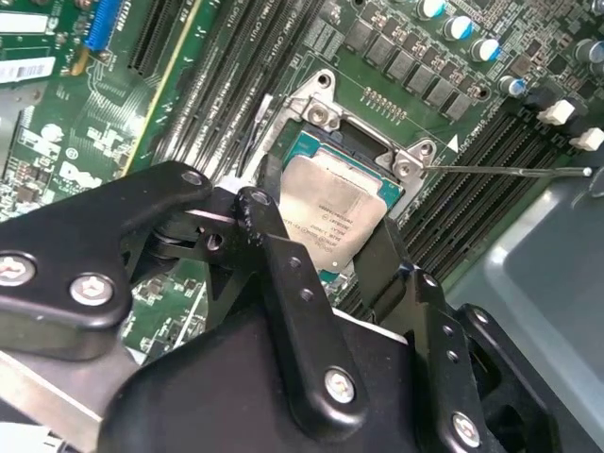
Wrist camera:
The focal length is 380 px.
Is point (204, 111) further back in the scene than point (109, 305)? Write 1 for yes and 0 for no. 1
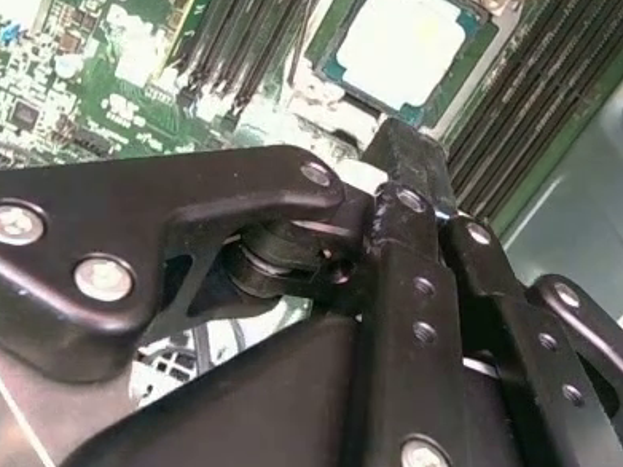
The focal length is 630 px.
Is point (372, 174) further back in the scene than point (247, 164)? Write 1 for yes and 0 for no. 1
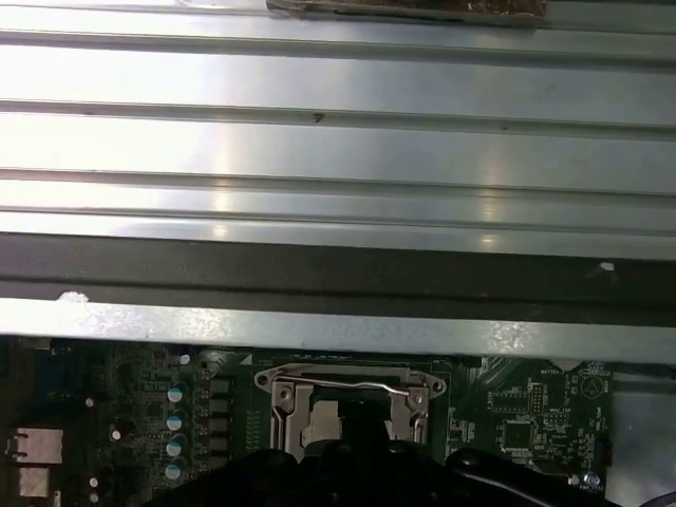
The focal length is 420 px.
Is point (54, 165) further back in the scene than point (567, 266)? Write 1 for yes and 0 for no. 1
